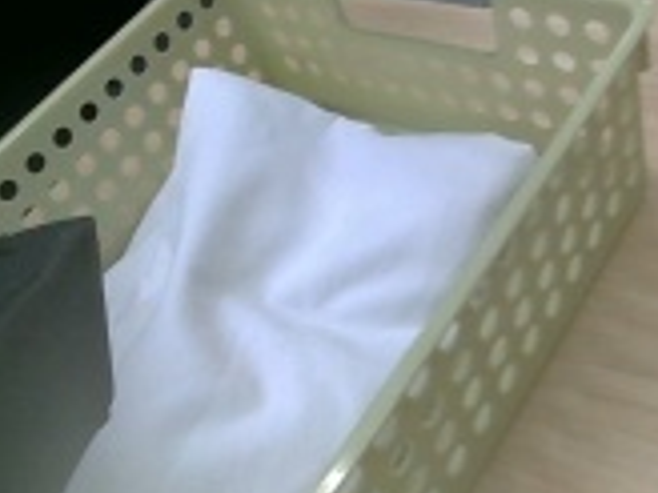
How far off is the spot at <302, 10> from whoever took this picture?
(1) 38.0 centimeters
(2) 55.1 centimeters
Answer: 1
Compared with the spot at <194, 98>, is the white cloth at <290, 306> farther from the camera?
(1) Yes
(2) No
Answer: 2
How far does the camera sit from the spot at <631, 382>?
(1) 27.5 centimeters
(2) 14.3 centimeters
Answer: 1
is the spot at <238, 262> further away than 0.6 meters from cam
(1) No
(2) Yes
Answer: 1
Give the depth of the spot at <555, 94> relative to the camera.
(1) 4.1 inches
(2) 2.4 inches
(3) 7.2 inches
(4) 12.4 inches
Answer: 4
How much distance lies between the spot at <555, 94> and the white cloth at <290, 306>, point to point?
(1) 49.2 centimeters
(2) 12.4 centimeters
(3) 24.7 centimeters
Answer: 2
